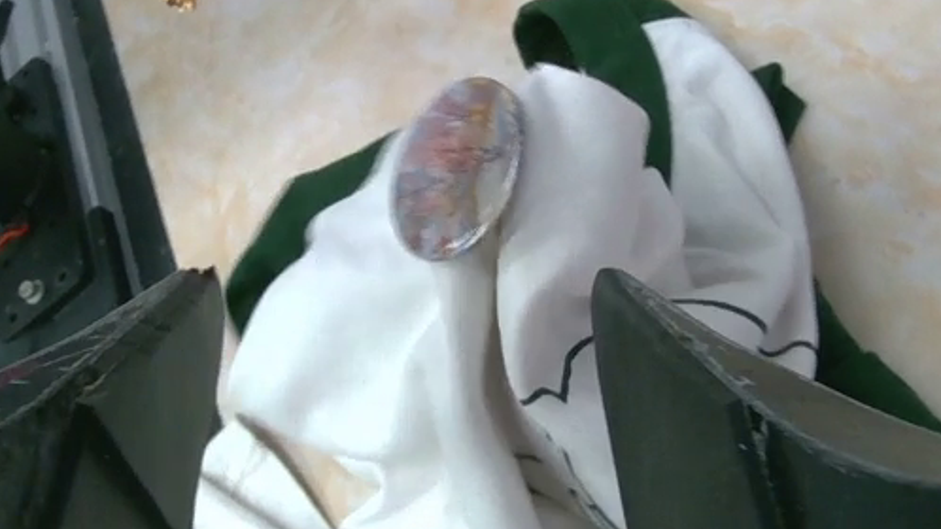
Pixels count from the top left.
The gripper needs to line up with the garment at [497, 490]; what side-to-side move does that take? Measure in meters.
0.022 m to the right
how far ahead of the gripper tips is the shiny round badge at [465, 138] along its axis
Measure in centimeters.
5.0 cm
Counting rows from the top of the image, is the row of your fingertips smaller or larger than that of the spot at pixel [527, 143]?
Larger
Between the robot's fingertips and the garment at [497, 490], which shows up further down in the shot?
The garment at [497, 490]
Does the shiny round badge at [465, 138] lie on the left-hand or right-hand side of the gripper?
Right
